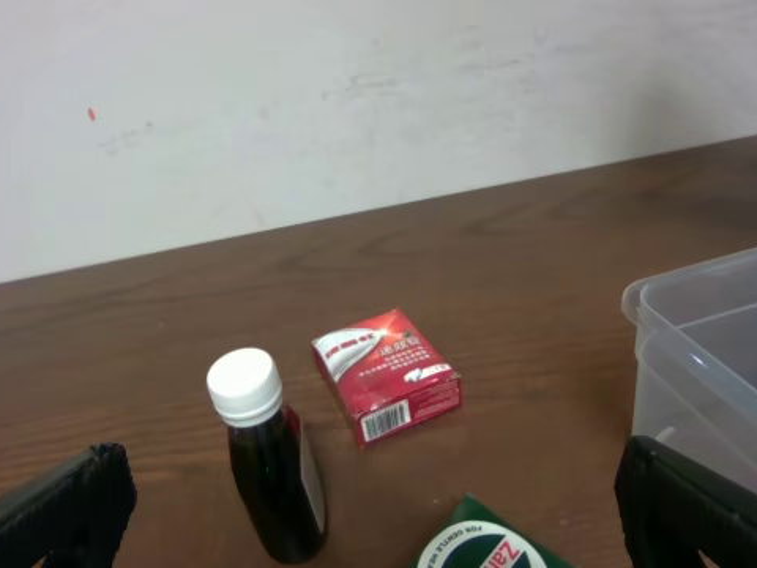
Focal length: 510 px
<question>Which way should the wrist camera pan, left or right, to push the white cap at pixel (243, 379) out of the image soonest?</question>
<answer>right</answer>
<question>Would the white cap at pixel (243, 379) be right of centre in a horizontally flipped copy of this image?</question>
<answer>yes</answer>
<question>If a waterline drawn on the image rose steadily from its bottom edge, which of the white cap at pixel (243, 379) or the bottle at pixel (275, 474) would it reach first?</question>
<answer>the bottle</answer>
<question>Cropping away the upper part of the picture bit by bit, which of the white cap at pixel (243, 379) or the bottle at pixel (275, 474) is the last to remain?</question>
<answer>the bottle</answer>
